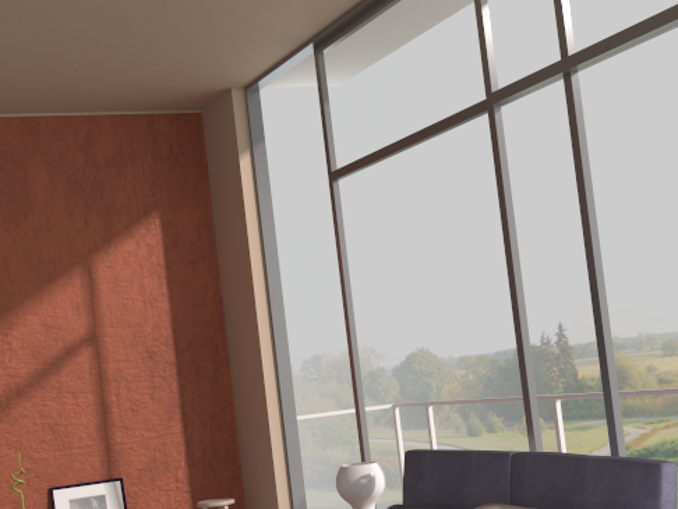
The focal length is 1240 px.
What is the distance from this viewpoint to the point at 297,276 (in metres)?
25.2

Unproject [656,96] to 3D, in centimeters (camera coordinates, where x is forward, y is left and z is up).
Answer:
(2368, -597, 296)

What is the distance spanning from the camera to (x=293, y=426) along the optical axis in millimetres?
7577

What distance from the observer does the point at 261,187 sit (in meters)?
7.70

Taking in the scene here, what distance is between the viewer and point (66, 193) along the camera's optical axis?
7.79 meters

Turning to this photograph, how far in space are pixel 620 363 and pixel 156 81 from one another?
17.7m

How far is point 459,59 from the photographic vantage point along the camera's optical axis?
2467 cm

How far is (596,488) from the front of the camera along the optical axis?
4.07 meters

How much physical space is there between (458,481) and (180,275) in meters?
3.59

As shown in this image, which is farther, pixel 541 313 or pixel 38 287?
pixel 541 313

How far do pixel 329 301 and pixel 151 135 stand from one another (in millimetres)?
17042

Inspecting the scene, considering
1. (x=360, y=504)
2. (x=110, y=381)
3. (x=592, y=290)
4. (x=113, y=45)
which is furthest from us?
(x=110, y=381)

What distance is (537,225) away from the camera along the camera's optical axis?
24066mm

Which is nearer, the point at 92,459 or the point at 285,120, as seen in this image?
the point at 92,459

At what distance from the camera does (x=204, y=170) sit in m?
8.21

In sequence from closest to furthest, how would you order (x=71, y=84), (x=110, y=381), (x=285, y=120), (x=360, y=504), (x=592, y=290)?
(x=592, y=290)
(x=360, y=504)
(x=71, y=84)
(x=110, y=381)
(x=285, y=120)

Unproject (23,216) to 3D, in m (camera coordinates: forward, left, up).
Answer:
(7.66, 1.97, 0.23)

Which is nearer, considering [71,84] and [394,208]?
[71,84]

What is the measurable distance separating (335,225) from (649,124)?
18.0 m

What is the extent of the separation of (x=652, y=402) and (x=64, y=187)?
17.6 meters

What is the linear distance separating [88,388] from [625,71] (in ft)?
59.5

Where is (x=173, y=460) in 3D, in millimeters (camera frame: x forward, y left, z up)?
(7850, 1060, -1324)

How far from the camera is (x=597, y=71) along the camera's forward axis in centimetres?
2399
